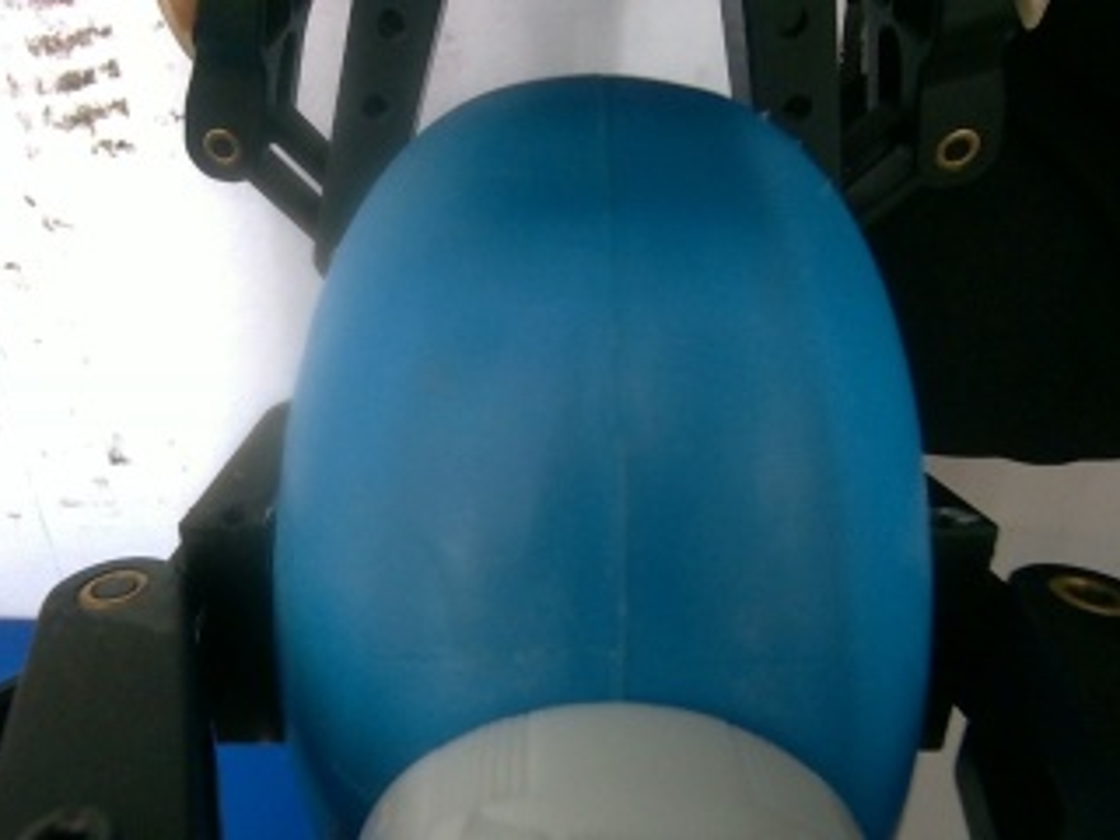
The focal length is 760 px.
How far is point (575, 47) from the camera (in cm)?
22.7
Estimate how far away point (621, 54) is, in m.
0.227
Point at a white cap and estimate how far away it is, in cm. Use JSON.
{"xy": [610, 789], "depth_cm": 5.3}
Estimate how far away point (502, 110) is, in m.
0.078
